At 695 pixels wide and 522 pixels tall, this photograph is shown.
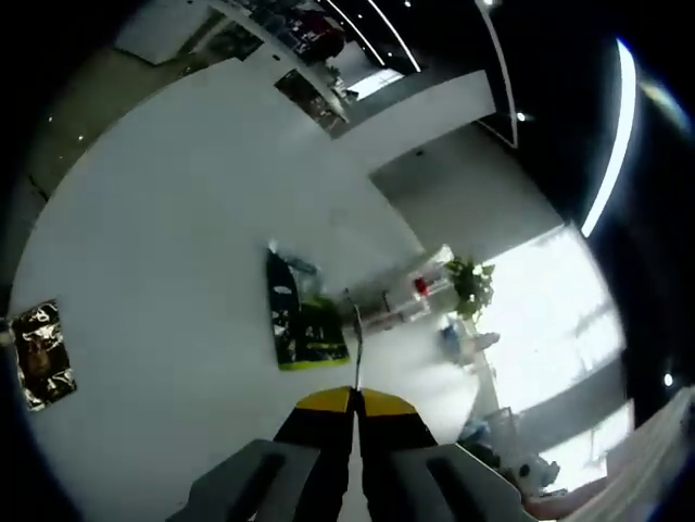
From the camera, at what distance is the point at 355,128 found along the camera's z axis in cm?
209.6

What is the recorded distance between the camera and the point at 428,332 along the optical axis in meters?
0.772

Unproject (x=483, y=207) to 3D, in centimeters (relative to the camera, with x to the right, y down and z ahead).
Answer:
(154.2, -94.4, 241.2)

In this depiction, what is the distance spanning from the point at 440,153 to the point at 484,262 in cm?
176.8

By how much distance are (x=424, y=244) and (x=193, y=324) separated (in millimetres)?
2799

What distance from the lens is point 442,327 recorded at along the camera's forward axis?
1032 millimetres

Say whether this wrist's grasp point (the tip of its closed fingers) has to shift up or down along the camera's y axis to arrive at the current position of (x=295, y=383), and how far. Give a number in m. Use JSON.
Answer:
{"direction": "down", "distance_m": 0.053}

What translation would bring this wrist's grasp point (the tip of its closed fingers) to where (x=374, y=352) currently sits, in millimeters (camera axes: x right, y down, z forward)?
(30, 68, 259)

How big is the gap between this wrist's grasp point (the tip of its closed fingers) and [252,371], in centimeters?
11.4

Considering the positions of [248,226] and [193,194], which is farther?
[248,226]

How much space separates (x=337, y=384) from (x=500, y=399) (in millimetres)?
2458

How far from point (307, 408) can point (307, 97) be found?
3.302 metres

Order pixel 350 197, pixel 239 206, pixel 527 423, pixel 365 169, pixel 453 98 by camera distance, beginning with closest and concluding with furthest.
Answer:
pixel 239 206 → pixel 350 197 → pixel 527 423 → pixel 453 98 → pixel 365 169

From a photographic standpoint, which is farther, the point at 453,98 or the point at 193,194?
the point at 453,98

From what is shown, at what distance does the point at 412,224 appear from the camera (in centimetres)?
286.0

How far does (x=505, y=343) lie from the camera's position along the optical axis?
2.006m

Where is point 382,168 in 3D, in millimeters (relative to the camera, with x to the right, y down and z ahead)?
(384, -1816, 3267)

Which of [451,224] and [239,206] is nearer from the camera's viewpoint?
[239,206]

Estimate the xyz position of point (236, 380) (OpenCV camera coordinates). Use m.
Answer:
(-0.104, 0.082, 0.164)

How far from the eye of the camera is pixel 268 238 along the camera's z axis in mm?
277

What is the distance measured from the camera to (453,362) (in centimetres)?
94.4

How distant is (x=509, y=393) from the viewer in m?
1.829

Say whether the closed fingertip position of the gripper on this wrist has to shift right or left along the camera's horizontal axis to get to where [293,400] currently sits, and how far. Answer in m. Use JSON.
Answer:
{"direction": "left", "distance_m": 0.063}

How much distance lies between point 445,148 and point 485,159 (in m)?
0.639

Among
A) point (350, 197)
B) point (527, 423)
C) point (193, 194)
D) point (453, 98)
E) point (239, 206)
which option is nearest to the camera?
point (193, 194)

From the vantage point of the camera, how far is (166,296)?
5.40 inches

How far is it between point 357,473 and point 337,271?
31.6cm
